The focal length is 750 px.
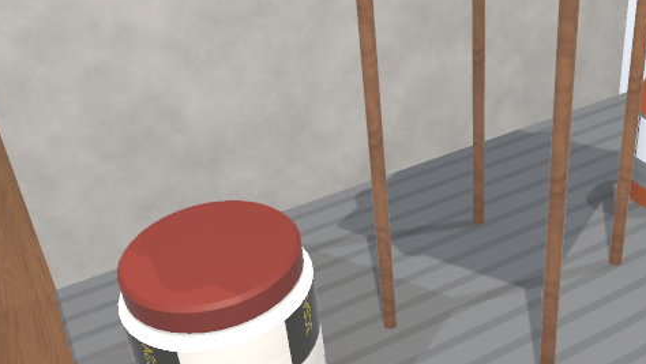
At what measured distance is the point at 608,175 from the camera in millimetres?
533

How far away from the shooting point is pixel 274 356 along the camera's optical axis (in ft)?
1.089

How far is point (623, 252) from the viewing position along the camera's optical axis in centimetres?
45.7

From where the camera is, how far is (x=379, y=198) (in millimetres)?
379

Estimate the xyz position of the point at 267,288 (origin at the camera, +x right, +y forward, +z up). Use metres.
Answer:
(-0.023, 0.319, -0.044)

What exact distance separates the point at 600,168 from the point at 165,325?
0.359 metres

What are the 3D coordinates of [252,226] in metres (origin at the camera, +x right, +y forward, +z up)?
(-0.032, 0.356, -0.021)

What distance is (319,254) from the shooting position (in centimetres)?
49.2

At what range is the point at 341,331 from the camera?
0.428 m

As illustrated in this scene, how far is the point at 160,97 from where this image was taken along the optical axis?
0.781 m

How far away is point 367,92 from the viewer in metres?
0.349
